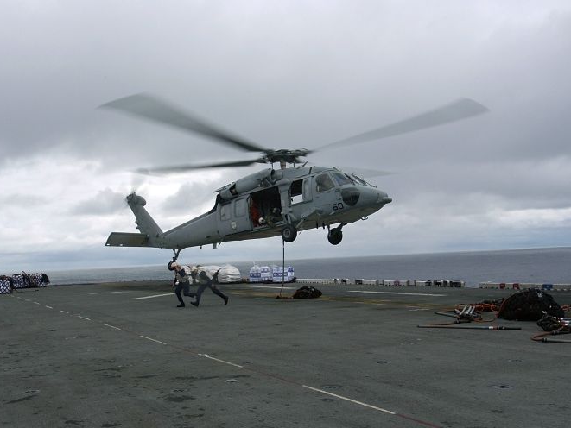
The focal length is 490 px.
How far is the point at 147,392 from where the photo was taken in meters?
7.08

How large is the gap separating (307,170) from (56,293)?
22804 mm

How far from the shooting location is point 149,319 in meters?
16.3

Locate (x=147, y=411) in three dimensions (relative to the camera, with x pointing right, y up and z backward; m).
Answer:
(-1.72, -2.46, -6.16)

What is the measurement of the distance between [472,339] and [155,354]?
667 centimetres

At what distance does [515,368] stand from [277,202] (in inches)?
731

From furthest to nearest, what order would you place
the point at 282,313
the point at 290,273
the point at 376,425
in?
the point at 290,273 > the point at 282,313 > the point at 376,425

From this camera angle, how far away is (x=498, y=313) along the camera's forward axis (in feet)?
45.9

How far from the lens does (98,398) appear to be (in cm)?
689

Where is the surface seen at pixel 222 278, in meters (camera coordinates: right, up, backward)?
(-5.62, -5.74, -44.11)

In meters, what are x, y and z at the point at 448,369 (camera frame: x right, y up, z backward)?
(2.60, -2.48, -7.86)

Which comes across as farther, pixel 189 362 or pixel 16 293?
pixel 16 293

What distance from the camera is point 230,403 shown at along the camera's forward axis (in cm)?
636

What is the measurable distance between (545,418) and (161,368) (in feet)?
19.6

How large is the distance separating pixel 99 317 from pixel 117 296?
39.9 ft

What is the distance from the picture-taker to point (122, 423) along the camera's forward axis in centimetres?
575

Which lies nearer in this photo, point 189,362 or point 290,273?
point 189,362

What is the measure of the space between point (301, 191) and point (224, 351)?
14795 mm

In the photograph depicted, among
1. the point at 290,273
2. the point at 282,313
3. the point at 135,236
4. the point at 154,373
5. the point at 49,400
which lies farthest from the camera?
the point at 290,273

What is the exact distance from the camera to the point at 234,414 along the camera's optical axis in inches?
232

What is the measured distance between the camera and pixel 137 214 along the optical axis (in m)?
37.3

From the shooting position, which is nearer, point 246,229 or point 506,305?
point 506,305

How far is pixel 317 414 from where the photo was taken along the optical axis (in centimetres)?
577
